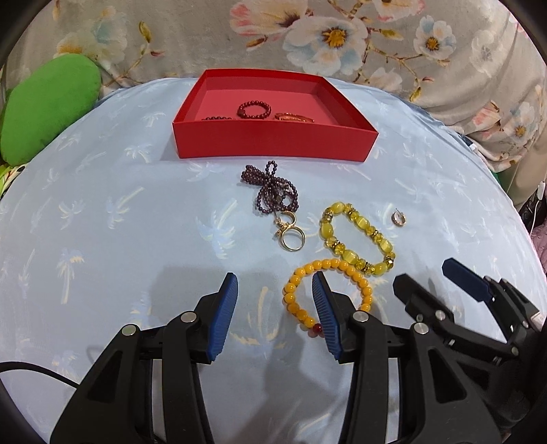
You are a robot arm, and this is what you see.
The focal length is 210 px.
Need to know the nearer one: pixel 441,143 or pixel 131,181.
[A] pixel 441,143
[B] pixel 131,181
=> B
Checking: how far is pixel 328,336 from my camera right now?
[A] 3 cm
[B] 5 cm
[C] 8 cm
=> C
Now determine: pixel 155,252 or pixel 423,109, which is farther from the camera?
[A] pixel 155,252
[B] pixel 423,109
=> B
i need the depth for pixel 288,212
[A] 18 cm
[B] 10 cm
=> A
